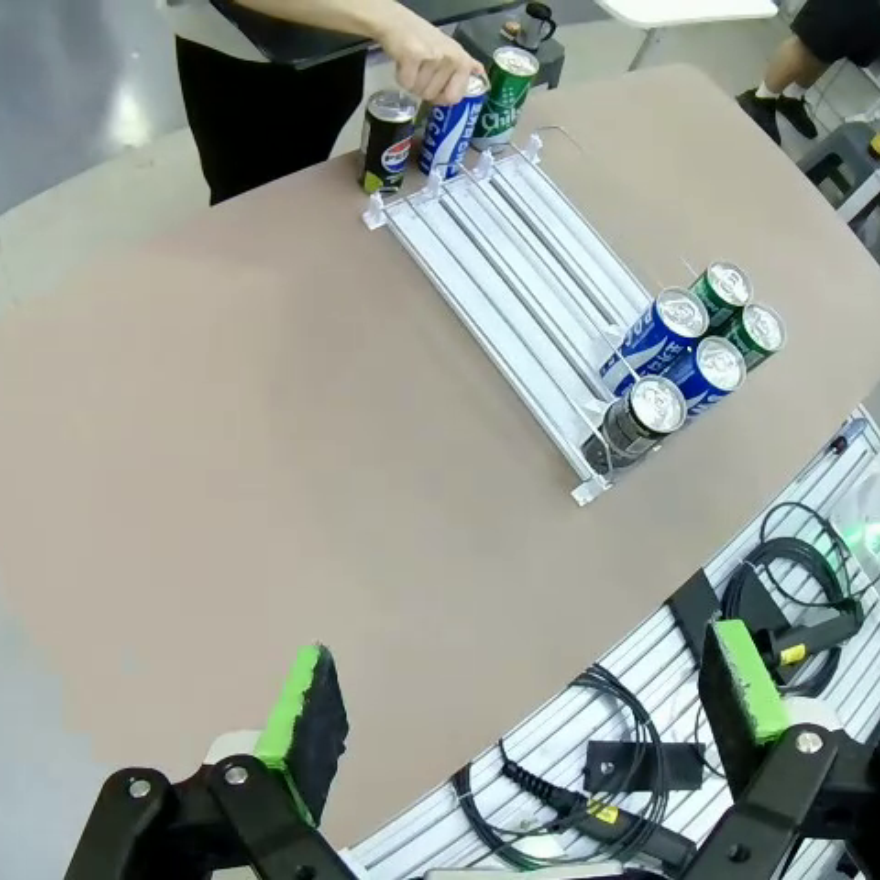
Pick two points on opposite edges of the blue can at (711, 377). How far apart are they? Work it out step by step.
Real size ≈ 4.7 cm
Edges: (693, 351), (724, 397)
Apparent size = sqrt((724 - 693)^2 + (397 - 351)^2) = 55 px
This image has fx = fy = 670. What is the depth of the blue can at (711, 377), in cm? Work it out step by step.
Depth = focal length * real size / apparent size = 670 * 4.7 / 55 = 57.3 cm
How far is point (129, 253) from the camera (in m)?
0.597
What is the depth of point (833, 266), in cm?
85.7
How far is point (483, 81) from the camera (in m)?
0.608
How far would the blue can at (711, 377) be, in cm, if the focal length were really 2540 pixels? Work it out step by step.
Depth = focal length * real size / apparent size = 2540 * 4.7 / 55 = 217.1 cm
